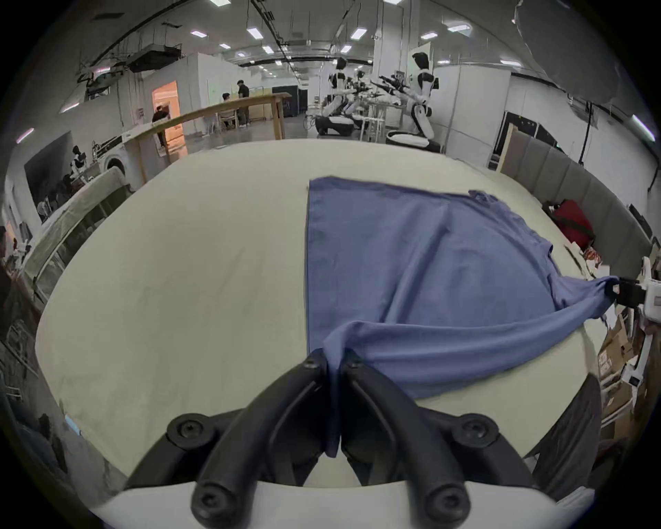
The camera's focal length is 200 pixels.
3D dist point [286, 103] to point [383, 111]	483.6 cm
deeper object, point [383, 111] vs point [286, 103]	point [286, 103]
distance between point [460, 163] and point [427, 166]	43.3 cm
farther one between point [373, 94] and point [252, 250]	point [373, 94]
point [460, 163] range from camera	81.6 cm
